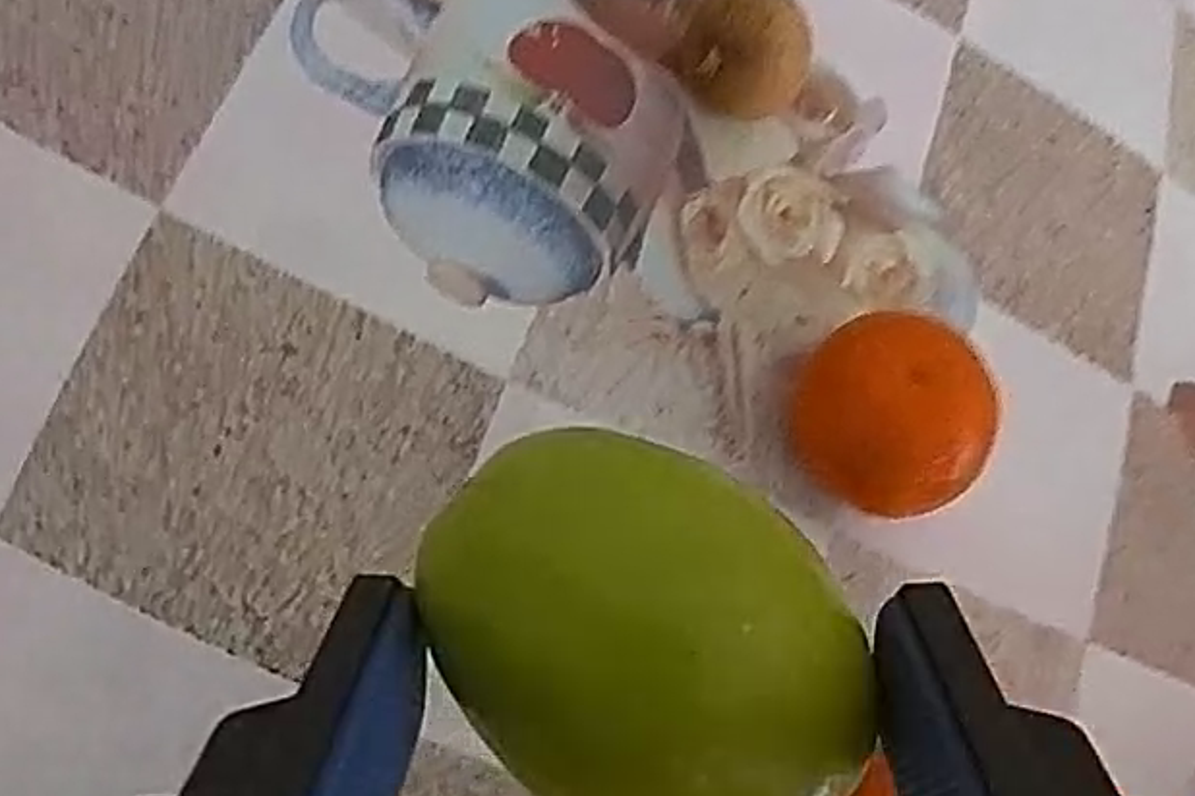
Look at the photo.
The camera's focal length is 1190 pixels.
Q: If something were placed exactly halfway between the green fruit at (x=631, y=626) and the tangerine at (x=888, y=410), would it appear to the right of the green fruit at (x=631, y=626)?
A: Yes
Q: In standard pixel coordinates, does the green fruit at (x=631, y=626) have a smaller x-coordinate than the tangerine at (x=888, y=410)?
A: Yes
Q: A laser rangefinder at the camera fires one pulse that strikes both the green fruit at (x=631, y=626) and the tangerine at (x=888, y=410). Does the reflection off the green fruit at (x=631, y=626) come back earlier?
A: Yes
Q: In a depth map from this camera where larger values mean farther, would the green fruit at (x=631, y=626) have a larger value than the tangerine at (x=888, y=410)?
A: No
